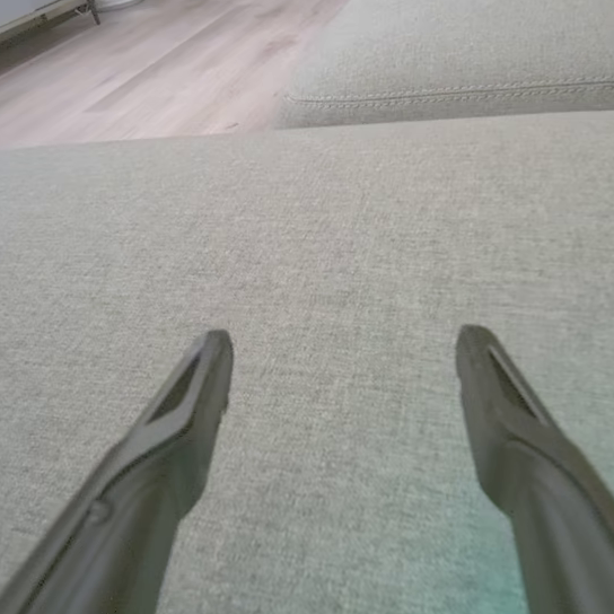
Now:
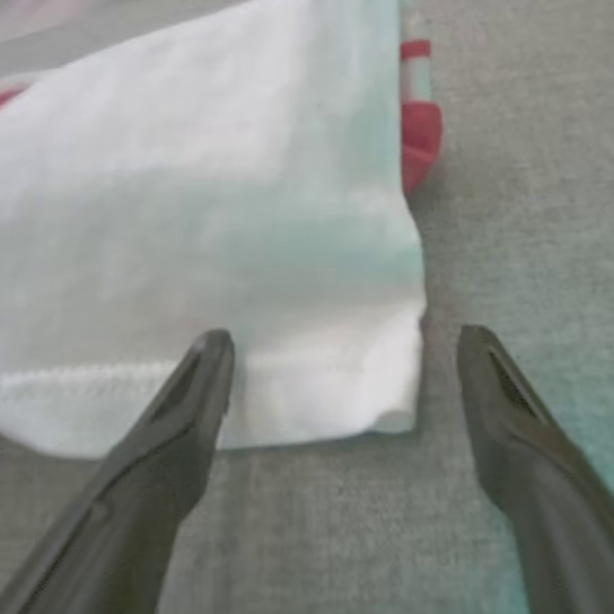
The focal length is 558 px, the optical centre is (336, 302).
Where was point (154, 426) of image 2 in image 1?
on the gripper
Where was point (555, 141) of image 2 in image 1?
out of view
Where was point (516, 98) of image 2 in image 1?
out of view
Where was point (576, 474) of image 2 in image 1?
on the gripper
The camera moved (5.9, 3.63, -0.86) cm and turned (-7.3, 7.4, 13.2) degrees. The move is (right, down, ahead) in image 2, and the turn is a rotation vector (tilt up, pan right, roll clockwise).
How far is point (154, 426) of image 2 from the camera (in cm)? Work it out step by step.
Match in image 1: it moves with the camera, so can't triangulate
Depth ≈ 8.3 cm
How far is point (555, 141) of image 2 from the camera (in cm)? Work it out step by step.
Match in image 1: out of view, so can't triangulate
Depth ≈ 13.4 cm
